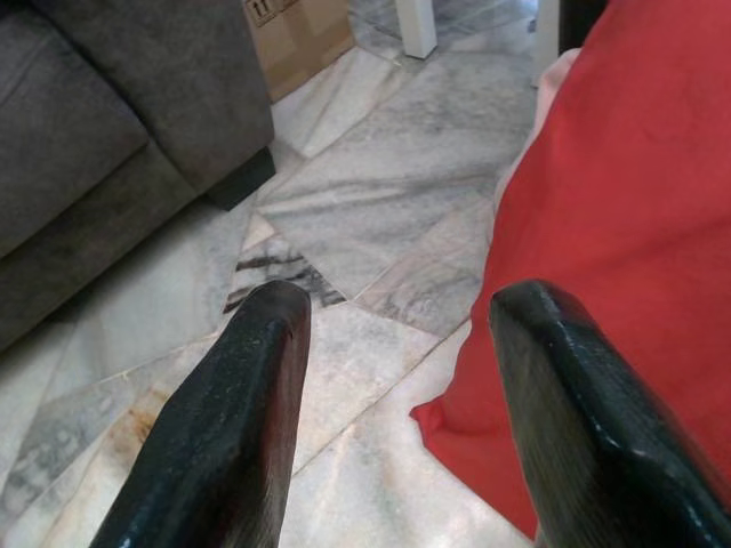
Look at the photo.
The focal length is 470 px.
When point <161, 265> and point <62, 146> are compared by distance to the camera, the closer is point <62, 146>.
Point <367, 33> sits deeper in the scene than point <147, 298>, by 20.9 cm.
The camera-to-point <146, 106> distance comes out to 62.1 cm.
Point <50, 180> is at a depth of 57.6 cm.
